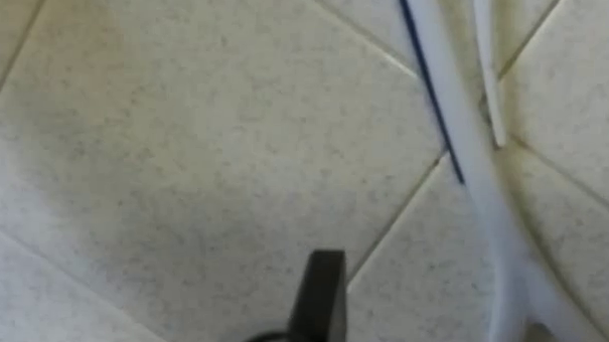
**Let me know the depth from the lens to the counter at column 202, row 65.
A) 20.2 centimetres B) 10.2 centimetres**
A) 20.2 centimetres

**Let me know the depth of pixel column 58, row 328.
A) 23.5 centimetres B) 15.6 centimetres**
A) 23.5 centimetres

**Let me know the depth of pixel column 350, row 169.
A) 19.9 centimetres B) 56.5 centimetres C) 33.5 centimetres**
A) 19.9 centimetres

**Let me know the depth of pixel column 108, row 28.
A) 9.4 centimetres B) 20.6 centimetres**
B) 20.6 centimetres

